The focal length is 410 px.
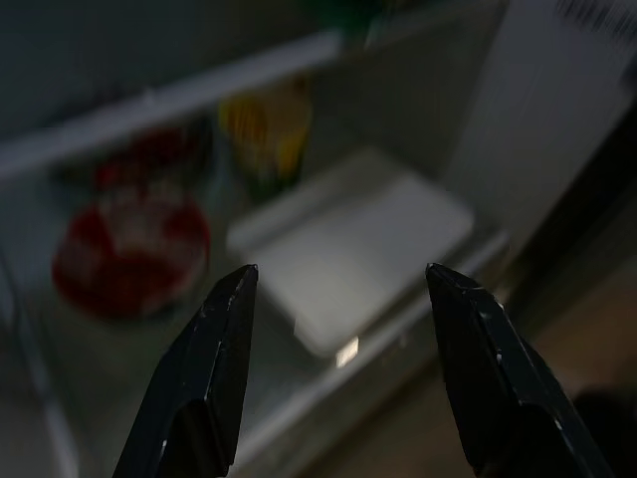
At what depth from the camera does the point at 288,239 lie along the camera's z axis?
1.293 ft

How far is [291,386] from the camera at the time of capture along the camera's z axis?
380 millimetres

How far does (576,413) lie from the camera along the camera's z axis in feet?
0.211

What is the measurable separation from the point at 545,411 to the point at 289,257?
0.327 metres

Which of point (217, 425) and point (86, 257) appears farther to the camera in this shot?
point (86, 257)

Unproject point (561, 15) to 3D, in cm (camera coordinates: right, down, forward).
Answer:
(17.3, -16.1, 29.1)

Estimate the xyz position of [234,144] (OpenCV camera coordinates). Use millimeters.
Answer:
(-87, -92, 397)

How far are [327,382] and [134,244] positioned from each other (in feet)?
0.719

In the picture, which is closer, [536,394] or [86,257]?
[536,394]

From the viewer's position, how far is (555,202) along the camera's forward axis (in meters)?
0.375

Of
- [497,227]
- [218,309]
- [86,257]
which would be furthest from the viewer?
[497,227]

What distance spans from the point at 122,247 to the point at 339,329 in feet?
0.690

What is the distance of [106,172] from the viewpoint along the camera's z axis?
16.03 inches

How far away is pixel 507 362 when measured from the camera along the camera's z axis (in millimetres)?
71

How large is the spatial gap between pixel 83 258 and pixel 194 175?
0.141 meters

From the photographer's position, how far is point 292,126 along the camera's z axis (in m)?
0.399

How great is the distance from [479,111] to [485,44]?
0.190 feet

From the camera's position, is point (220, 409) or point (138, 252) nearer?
point (220, 409)

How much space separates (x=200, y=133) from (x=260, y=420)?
0.295 meters

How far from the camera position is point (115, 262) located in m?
0.361

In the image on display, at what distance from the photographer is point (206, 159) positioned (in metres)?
0.447

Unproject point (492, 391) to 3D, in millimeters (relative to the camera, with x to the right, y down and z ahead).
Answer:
(30, 27, 72)

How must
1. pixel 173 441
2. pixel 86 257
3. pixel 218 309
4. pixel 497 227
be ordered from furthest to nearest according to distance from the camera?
pixel 497 227 → pixel 86 257 → pixel 218 309 → pixel 173 441
